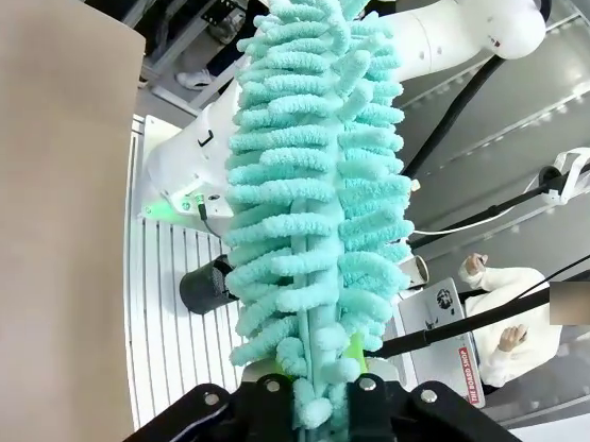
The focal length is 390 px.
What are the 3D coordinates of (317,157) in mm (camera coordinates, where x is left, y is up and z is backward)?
(-8, 22, -131)

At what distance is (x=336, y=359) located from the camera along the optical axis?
0.106 m

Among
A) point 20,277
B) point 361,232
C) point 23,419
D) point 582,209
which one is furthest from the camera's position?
point 582,209

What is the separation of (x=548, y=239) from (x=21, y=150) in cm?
233.3

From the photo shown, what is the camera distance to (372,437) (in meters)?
0.079

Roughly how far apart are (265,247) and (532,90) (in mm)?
2442

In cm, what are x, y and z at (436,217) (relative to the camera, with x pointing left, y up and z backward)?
(-87.9, 2.5, -228.7)

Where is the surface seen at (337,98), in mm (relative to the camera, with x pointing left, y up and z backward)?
(-16, 47, -142)

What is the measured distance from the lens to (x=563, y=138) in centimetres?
182.7

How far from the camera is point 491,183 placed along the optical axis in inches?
82.37

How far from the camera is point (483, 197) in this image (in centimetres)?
212.2

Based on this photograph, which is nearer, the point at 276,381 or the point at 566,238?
the point at 276,381

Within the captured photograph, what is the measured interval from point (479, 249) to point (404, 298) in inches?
52.32

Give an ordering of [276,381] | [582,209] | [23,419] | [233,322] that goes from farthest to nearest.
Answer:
[582,209]
[233,322]
[23,419]
[276,381]

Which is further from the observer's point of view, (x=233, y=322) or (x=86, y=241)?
(x=233, y=322)

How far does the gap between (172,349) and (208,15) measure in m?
1.418

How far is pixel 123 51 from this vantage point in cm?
57.3

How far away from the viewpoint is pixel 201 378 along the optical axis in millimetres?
612

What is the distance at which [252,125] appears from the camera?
142 millimetres

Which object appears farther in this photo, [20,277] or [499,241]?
[499,241]

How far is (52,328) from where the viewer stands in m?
0.335

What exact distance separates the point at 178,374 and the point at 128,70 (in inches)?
20.07

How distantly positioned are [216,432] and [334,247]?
7.0 centimetres
